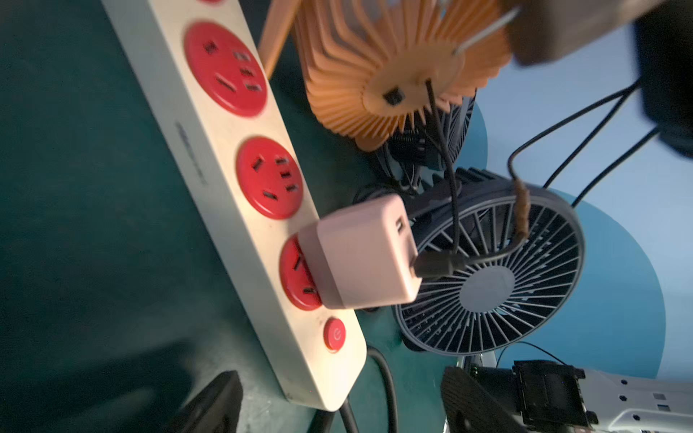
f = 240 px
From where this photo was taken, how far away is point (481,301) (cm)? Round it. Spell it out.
twenty centimetres
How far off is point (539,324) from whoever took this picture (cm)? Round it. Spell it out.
twenty centimetres
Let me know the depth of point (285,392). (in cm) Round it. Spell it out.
twelve centimetres
